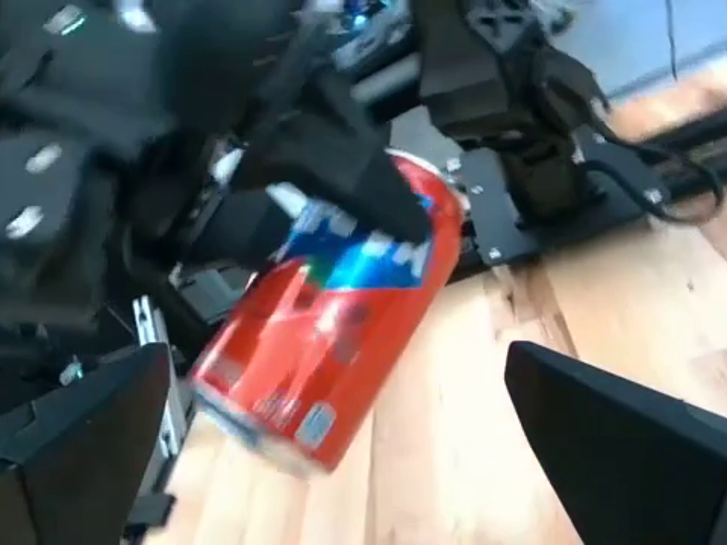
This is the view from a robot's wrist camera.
<question>How far is the red canned beverage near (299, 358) displaced sideways from the gripper fingers, in cm?</question>
<answer>1.0 centimetres to the left</answer>
<question>Is the red canned beverage still farther away than 6 centimetres along the line the tool tip is pointing?</question>
<answer>no</answer>
